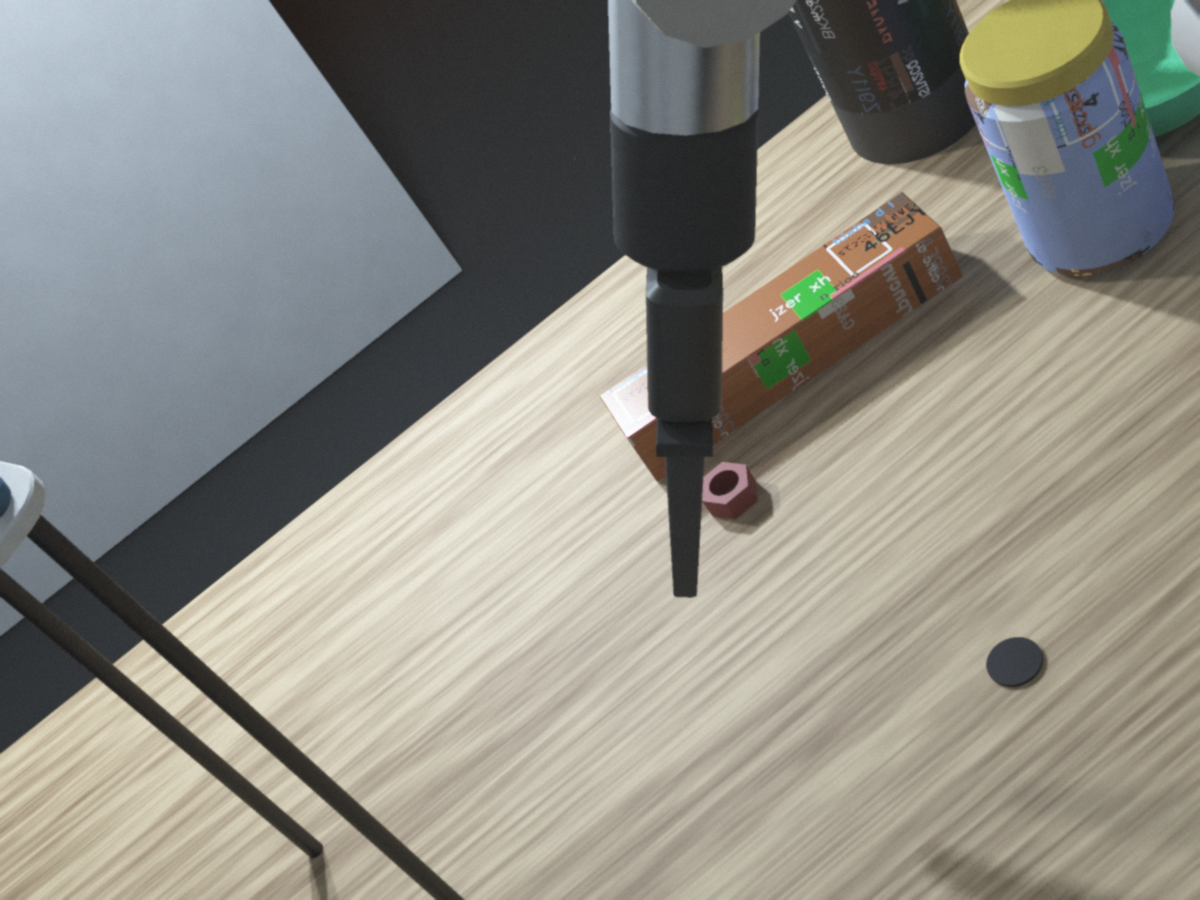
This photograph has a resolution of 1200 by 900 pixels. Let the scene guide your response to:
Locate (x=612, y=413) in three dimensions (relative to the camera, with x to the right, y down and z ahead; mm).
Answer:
(7, -20, 913)

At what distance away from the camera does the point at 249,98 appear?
1992 millimetres

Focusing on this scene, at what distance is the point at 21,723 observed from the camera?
205.4cm

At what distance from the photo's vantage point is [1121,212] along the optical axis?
2.741 ft

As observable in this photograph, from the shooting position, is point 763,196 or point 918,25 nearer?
point 918,25

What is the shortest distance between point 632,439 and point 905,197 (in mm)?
198

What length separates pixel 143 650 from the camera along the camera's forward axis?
103.1 centimetres

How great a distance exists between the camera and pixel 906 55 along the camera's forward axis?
3.095 ft

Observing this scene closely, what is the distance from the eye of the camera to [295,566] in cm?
101.6

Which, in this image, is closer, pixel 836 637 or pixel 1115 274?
pixel 836 637

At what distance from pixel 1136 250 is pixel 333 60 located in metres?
2.151

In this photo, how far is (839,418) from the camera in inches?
34.99

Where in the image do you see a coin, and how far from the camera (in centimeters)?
(1014,662), 74.3 centimeters

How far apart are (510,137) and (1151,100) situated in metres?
1.554

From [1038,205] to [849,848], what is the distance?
332 mm

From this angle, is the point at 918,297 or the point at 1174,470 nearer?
the point at 1174,470

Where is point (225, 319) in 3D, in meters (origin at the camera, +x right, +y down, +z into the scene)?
(-0.466, -0.162, 2.115)

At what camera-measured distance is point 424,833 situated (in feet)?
2.746

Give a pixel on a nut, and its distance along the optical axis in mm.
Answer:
[733,499], 868 mm
